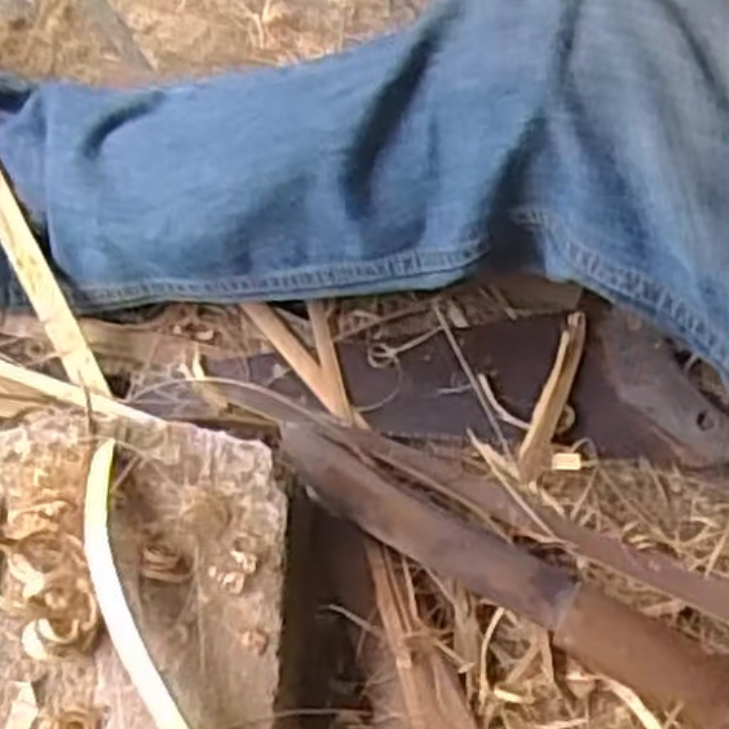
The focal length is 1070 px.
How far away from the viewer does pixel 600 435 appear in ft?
2.092

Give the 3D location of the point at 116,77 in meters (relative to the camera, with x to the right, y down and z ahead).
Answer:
(-0.177, -0.204, 0.790)

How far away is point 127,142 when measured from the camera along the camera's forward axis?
64.0cm

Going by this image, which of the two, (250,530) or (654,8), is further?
(250,530)

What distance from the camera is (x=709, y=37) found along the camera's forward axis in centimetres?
45.8

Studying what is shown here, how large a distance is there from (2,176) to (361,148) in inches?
9.74

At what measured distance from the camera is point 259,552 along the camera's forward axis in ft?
1.778

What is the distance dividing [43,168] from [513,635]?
0.392 meters

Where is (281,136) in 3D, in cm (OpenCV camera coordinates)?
(-4.3, -11.8, 56.7)

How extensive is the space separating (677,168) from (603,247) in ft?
0.161

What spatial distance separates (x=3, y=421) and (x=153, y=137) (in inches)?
7.83

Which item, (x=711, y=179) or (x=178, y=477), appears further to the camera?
(x=178, y=477)

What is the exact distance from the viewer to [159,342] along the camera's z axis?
697 mm

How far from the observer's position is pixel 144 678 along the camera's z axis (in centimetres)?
49.9

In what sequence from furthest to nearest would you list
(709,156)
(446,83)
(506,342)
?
(506,342)
(446,83)
(709,156)

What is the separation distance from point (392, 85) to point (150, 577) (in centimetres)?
27.0

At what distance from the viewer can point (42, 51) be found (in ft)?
2.639

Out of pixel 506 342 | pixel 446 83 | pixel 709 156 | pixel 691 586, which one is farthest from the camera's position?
pixel 506 342

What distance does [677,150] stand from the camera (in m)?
0.458

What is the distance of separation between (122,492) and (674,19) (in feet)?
1.143

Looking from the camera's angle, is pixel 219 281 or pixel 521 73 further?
pixel 219 281

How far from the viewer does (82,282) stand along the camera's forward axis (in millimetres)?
676

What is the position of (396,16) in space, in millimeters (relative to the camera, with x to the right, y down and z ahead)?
(24, -250, 788)
